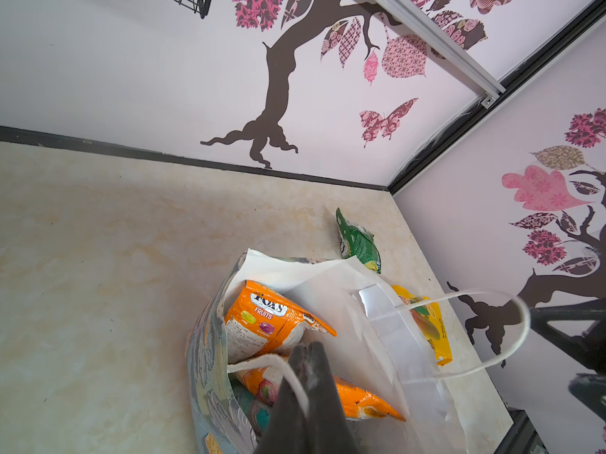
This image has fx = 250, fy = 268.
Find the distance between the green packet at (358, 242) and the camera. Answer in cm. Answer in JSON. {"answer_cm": 63.7}
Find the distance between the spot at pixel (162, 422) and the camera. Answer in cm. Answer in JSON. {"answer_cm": 32.8}
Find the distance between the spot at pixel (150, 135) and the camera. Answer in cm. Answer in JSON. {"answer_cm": 50.3}
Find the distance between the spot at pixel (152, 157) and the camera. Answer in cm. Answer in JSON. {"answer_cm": 51.8}
